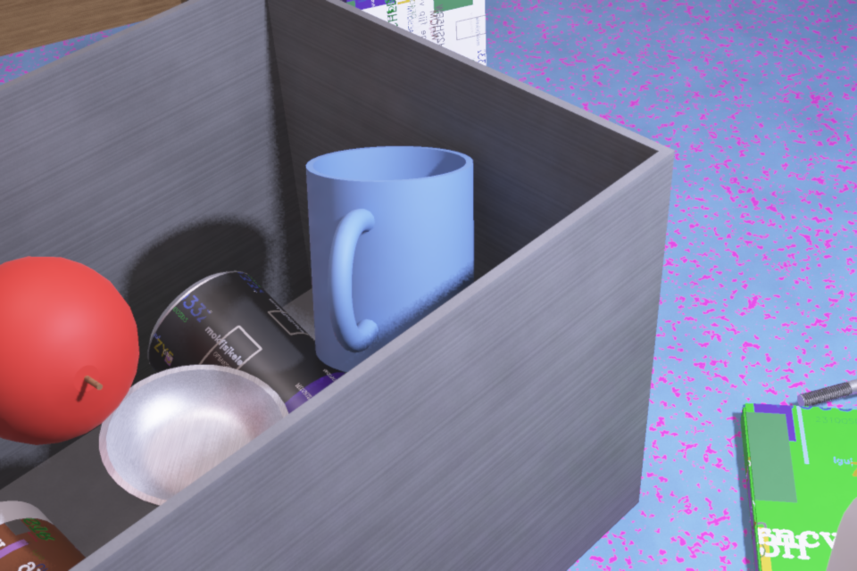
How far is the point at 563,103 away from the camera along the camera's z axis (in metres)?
0.50

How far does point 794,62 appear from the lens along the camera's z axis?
36.82 inches

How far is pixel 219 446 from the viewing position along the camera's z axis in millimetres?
521

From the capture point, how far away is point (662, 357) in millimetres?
692

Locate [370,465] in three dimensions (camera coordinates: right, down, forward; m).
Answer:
(-0.020, 0.063, 0.410)

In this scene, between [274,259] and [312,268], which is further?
[274,259]

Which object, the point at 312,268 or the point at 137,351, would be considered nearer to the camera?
the point at 137,351

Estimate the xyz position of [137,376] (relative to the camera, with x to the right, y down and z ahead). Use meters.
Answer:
(-0.166, 0.052, 0.674)

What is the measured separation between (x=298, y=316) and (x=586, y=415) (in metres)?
0.26

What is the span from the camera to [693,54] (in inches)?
37.47

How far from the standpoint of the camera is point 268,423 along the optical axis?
0.52 meters

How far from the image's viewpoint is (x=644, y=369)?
542mm

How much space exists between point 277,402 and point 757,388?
0.29 meters

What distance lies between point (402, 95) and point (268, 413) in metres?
0.17

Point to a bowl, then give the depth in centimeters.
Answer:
[183,427], 52.8 centimeters

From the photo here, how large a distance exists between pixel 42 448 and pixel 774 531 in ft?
1.27

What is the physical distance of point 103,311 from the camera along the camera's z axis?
47.8cm

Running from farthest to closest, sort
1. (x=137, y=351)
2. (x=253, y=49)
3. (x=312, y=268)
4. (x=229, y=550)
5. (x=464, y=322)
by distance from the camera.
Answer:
(x=253, y=49) → (x=312, y=268) → (x=137, y=351) → (x=464, y=322) → (x=229, y=550)
